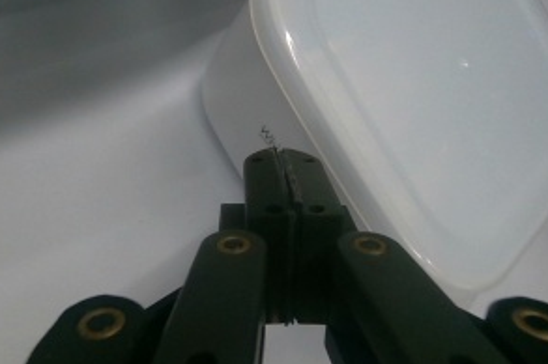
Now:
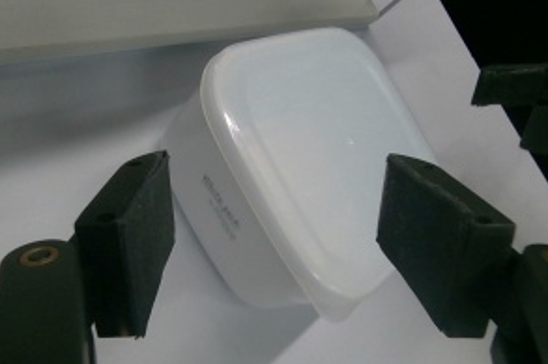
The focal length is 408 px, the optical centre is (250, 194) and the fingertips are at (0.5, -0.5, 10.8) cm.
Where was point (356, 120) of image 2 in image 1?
[471, 31]
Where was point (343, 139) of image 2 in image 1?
[454, 59]
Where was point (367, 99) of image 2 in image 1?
out of view
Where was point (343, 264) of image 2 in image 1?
[458, 240]
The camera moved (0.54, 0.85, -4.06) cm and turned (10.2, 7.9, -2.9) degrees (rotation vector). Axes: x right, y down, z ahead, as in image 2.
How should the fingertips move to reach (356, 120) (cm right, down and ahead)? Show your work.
In image 1: (471, 31)
Lens distortion: small
Corrected for the turn = (471, 31) rotated by (-10.2, -7.9, 2.9) degrees = (400, 126)
Disparity in x = 400 − 356 = 44 px
Pixels from centre = 400 − 250 = 150 px
Depth = (focal length × move right − pixels from centre × move ahead) / disparity = (408 × 0.54 − 150 × (-4.06)) / 44 = (220.32 − (-609)) / 44 = 829.32 / 44 = 18.8 cm
Right of the camera = (x − centre x) × depth / focal length = (356 − 250) × 18.8 / 408 = 4.9 cm
Down from the camera = (y − centre y) × depth / focal length = (120 − 194) × 18.8 / 408 = -3.4 cm
From the fingertips = (right, down, depth) − fingertips = (4.9, -3.4, 18.8) − (0.5, -0.5, 10.8) = (4.4, -2.9, 8.0) cm
Between the fingers? no
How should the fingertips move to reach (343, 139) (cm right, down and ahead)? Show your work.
In image 1: (454, 59)
Lens distortion: small
Corrected for the turn = (454, 59) rotated by (-10.2, -7.9, 2.9) degrees = (386, 149)
Disparity in x = 386 − 343 = 43 px
Pixels from centre = 386 − 250 = 136 px
Depth = (focal length × move right − pixels from centre × move ahead) / disparity = (408 × 0.54 − 136 × (-4.06)) / 43 = (220.32 − (-552.16)) / 43 = 772.48 / 43 = 18.0 cm
Right of the camera = (x − centre x) × depth / focal length = (343 − 250) × 18.0 / 408 = 4.1 cm
Down from the camera = (y − centre y) × depth / focal length = (139 − 194) × 18.0 / 408 = -2.4 cm
From the fingertips = (right, down, depth) − fingertips = (4.1, -2.4, 18.0) − (0.5, -0.5, 10.8) = (3.6, -1.9, 7.2) cm
Between the fingers? no
